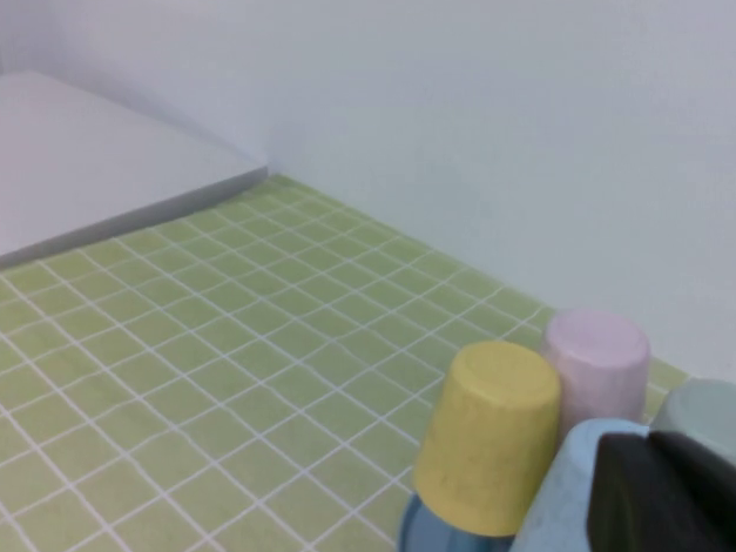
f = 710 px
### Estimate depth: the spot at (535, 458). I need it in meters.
0.369 m

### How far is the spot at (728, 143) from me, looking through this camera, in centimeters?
54.4 cm

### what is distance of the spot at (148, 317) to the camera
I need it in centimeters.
66.1 cm

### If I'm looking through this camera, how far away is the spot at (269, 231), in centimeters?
82.7 cm

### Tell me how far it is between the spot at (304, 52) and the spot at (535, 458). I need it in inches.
24.6 in

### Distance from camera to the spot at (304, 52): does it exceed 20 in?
yes

